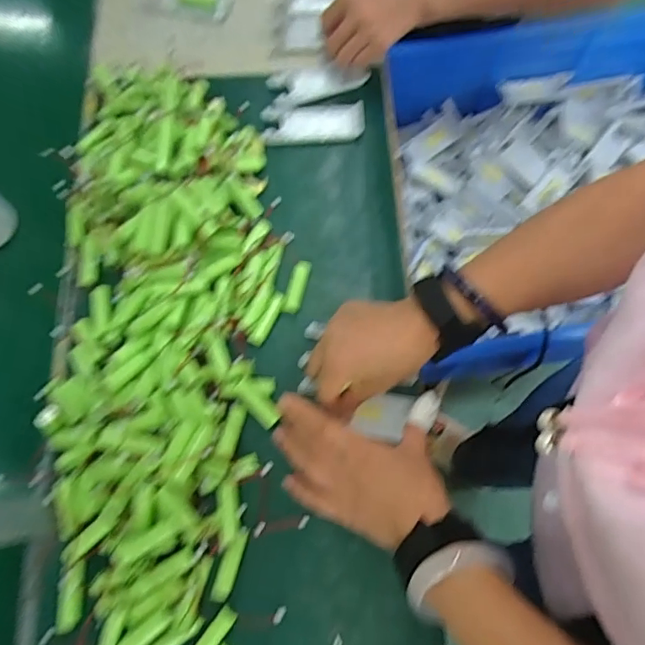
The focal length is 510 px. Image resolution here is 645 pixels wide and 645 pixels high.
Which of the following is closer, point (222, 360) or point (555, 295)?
point (555, 295)

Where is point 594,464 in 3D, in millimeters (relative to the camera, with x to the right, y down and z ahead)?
(129, 67, 242)

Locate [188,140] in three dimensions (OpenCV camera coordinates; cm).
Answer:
(-13.3, -18.0, 50.5)

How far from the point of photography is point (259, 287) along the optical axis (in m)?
0.489

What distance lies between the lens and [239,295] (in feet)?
1.592

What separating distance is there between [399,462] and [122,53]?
1.893 ft

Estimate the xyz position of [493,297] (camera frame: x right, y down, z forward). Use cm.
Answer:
(12.5, -1.8, 37.2)

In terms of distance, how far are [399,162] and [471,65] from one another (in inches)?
6.02

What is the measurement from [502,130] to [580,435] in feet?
1.867

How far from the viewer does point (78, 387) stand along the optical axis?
47.6 cm

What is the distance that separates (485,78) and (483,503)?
82.7 cm

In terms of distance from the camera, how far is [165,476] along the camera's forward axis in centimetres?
40.7

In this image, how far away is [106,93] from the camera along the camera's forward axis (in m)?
0.588

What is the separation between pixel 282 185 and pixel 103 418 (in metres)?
0.291

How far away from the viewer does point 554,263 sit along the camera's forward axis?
35.6 centimetres

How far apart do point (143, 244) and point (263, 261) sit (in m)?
0.111

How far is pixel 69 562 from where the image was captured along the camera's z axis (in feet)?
1.372

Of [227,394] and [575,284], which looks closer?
[575,284]

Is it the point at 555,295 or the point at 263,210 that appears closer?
the point at 555,295

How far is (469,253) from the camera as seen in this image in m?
0.676

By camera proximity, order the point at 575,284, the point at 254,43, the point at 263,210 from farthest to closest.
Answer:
the point at 254,43 → the point at 263,210 → the point at 575,284

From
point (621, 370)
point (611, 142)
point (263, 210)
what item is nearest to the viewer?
point (621, 370)

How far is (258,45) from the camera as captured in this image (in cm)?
60.7
